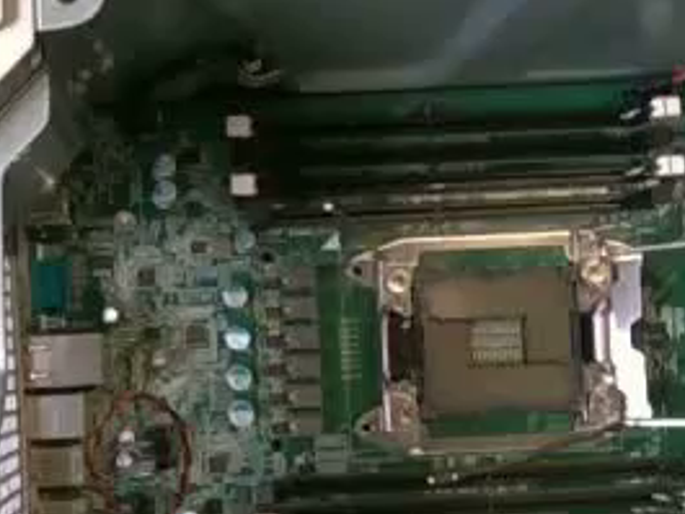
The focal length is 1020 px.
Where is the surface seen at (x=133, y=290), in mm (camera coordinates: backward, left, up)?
(-357, 75, -12)

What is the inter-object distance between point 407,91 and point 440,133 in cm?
1.9

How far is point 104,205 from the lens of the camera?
1.176 feet

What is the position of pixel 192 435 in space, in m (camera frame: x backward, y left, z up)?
(-0.354, 0.053, -0.063)

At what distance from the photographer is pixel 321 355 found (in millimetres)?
364

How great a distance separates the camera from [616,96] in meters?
0.386

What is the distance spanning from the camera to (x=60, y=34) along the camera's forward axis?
0.218m

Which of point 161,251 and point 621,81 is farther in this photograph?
point 621,81

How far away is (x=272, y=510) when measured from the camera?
0.344 metres

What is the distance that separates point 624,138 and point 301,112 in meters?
0.116

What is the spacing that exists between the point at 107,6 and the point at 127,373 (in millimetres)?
151

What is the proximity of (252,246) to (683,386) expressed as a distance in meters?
0.162

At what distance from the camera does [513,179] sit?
1.243ft

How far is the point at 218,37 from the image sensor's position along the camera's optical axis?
0.304m

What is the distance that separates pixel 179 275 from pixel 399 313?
3.11 inches

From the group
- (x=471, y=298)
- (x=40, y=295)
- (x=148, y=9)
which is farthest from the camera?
(x=471, y=298)

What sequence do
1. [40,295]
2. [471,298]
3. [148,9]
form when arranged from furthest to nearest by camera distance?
[471,298]
[40,295]
[148,9]

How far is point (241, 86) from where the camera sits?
361 millimetres

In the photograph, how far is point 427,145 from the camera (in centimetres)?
37.5

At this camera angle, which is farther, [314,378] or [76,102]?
[314,378]

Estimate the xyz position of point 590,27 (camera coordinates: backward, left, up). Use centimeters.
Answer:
(-32.0, -7.2, 6.8)

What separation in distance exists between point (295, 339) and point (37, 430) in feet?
0.311

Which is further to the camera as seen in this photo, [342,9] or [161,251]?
[161,251]
